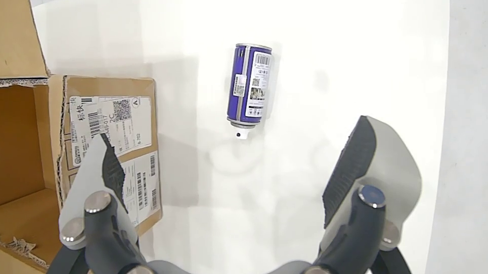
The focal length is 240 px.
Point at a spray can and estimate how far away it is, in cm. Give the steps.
Pixel: (253, 59)
Endpoints: (241, 138), (254, 44)
Apparent size = sqrt((254 - 241)**2 + (138 - 44)**2) = 95 px
Real size ~ 11.8 cm
Depth = focal length * real size / apparent size = 240 * 11.8 / 95 = 29.8 cm
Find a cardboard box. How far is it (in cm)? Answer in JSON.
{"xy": [7, 128], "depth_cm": 43.5}
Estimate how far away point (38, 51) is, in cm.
22.7
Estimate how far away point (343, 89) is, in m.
0.29
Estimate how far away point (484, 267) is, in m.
0.73
